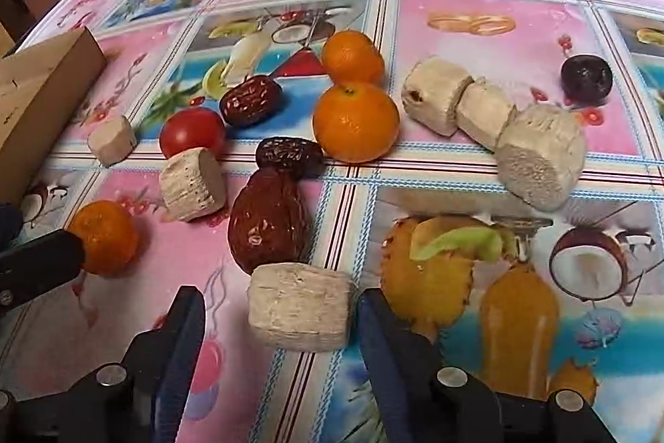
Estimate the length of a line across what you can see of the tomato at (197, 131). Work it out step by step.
Actual size: about 3.1 cm
Opposite edges: (160, 131), (226, 131)
Size in pixels = 226 - 160 = 66 px
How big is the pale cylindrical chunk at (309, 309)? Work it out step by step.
Actual size: about 3.3 cm
Opposite edges: (247, 297), (351, 318)
Size in pixels = sqrt((351 - 247)^2 + (318 - 297)^2) = 106 px
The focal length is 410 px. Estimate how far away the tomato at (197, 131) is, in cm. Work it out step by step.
Distance from the camera = focal length * actual size / size in pixels = 410 * 3.1 / 66 = 19.3 cm
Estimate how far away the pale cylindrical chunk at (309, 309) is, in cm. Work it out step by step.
Distance from the camera = focal length * actual size / size in pixels = 410 * 3.3 / 106 = 12.8 cm
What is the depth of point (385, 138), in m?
0.16
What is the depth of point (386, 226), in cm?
15.0
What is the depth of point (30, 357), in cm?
15.8
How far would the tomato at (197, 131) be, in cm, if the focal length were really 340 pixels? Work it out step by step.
Distance from the camera = focal length * actual size / size in pixels = 340 * 3.1 / 66 = 16.0 cm
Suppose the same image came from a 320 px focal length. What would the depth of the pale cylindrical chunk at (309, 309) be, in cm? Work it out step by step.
Distance from the camera = focal length * actual size / size in pixels = 320 * 3.3 / 106 = 10.0 cm
